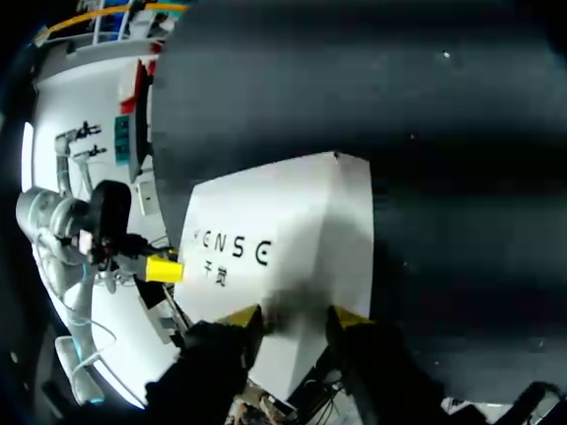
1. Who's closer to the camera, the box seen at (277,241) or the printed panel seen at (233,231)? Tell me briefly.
Should be the box.
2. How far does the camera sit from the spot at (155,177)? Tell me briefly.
Somewhere near 0.604m.
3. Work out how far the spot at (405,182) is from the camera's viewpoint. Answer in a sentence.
I'd say 0.112m.
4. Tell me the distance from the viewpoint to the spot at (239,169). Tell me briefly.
Maybe 0.233m.
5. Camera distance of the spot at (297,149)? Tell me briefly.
0.168m.
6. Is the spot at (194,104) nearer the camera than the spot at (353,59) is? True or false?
false
